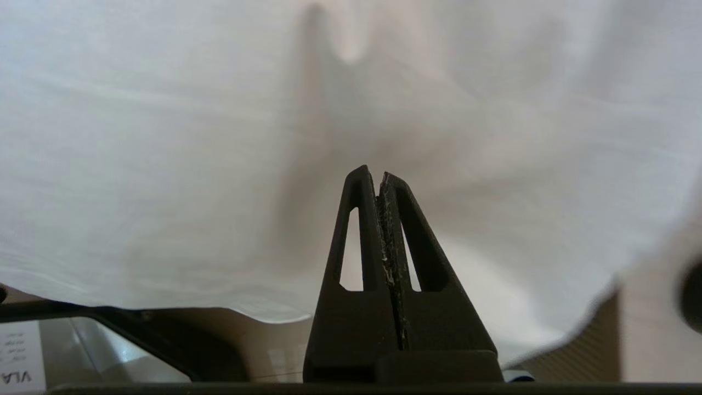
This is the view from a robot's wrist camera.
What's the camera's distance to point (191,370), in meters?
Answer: 0.484 meters.
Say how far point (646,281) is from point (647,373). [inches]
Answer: 2.5 inches.
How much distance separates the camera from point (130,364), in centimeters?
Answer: 47.1 centimeters.
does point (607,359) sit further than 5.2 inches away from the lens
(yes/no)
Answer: Yes.
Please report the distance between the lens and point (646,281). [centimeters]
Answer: 22.8 centimeters.
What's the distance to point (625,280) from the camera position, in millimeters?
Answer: 230 millimeters.
